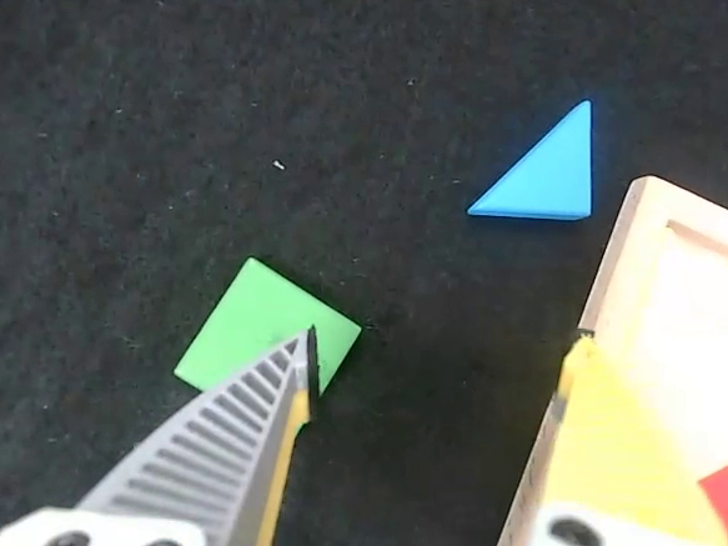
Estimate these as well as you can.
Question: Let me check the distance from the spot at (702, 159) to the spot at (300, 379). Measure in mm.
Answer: ~145 millimetres

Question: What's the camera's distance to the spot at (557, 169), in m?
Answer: ~0.164 metres

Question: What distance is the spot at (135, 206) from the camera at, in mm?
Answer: ~152 millimetres

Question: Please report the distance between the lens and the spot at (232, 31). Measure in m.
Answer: ~0.159 metres

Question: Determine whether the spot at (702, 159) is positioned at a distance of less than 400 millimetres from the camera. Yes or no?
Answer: yes

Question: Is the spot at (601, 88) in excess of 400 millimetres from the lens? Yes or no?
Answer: no

